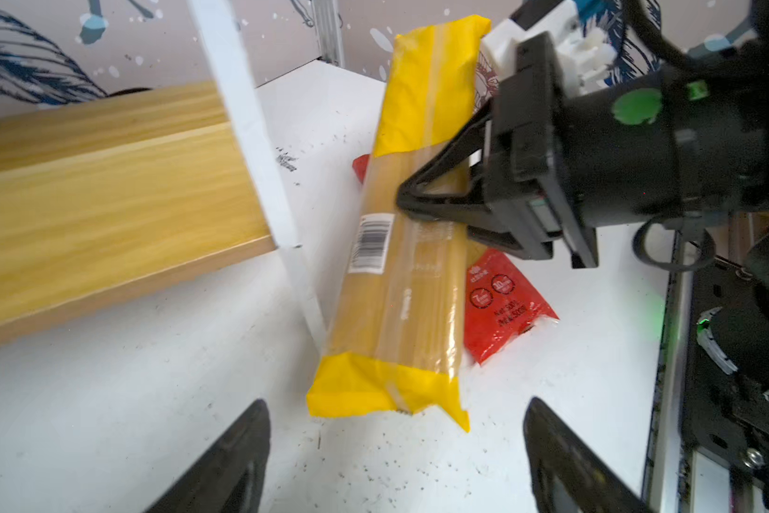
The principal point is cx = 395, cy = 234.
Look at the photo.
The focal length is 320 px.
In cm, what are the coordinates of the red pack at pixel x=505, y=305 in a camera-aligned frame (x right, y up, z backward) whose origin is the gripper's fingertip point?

(10.1, -1.2, -19.4)

